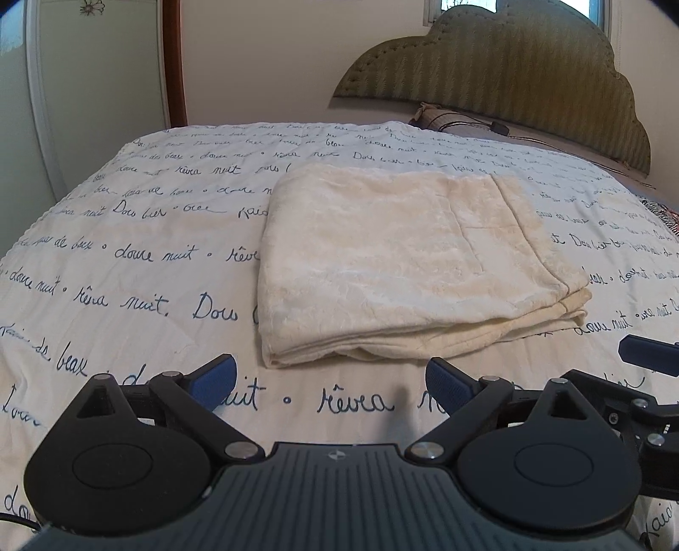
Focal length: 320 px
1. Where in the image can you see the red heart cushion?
not found
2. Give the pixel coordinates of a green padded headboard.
509,85
